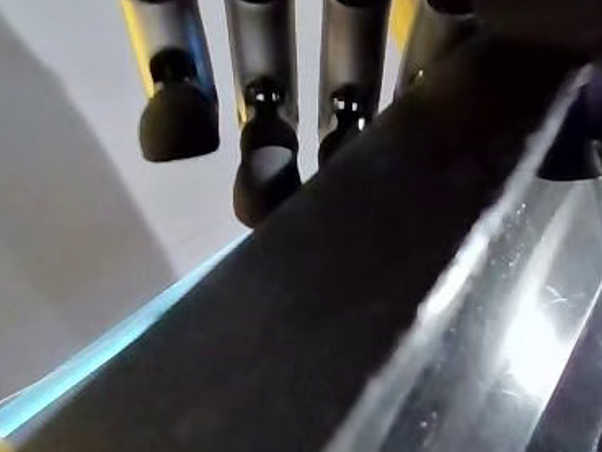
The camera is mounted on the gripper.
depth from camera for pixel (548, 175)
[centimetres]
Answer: 8.5
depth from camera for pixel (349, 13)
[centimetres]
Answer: 11.8
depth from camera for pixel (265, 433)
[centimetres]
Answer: 4.4
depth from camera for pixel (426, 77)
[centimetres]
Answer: 7.9
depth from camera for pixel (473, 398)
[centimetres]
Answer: 8.9
